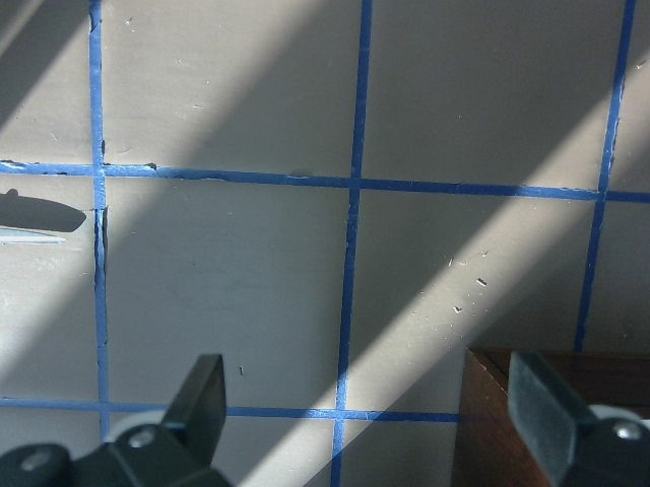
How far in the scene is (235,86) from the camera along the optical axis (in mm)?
428

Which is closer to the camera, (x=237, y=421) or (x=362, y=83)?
(x=362, y=83)

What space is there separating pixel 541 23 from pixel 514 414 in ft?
1.327

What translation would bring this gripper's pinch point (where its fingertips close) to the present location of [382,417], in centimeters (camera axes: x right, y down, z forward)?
(3.9, 14.1, 32.8)

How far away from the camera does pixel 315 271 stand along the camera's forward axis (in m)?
0.459

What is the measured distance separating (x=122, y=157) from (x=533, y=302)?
0.417 m

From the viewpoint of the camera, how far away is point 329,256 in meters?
0.456

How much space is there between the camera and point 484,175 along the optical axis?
449mm

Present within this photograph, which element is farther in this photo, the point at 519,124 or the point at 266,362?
the point at 266,362

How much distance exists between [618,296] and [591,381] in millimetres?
113

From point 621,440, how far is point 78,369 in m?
0.489

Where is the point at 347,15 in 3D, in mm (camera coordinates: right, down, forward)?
(13, -202, 422)

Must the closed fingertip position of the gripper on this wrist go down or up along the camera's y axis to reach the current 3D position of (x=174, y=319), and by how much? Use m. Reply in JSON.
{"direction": "down", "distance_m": 0.036}

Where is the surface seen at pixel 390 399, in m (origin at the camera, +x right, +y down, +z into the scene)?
(0.059, 0.160, 0.483)

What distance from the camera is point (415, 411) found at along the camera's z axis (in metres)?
0.487

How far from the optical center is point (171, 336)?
46.4cm

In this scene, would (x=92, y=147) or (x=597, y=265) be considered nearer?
(x=92, y=147)

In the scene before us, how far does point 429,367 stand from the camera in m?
0.479

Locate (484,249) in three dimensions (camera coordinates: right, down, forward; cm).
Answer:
(14.7, 0.7, 46.1)

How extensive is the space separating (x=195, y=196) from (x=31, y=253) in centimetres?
16.3

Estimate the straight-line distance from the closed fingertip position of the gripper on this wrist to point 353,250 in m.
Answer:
0.299

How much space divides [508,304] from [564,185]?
0.417 ft

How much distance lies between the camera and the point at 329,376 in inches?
18.77

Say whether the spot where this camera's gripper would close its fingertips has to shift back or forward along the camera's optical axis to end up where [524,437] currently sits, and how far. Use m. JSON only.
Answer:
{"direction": "back", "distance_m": 0.027}

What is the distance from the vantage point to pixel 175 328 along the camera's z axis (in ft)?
1.517
